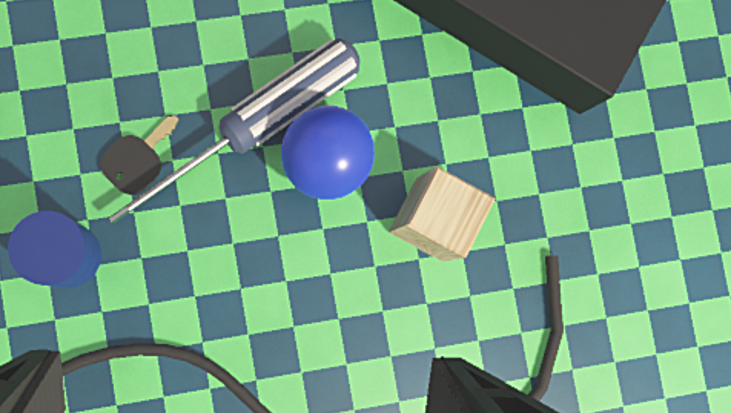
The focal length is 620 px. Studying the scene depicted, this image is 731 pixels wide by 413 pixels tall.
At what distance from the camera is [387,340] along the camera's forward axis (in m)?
0.31

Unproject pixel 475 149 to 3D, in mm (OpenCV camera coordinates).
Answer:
(53, -27, 332)

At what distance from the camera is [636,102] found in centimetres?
35.6

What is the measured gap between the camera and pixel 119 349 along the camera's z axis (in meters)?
0.27

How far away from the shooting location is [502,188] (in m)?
0.33

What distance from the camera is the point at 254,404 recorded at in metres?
0.28

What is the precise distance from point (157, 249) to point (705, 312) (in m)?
0.28

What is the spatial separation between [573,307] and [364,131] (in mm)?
143

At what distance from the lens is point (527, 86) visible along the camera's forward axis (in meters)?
0.34

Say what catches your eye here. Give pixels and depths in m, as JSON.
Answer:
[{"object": "key", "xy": [135, 160], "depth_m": 0.287}, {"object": "screwdriver", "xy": [272, 106], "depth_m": 0.290}, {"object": "ball", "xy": [327, 152], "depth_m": 0.270}, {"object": "block", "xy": [441, 215], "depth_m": 0.289}, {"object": "cylinder", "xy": [54, 251], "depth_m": 0.239}]

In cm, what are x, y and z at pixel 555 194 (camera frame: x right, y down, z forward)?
(9.3, -0.5, 33.8)

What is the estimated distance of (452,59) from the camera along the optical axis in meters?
0.34

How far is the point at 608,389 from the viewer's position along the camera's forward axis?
0.33 metres
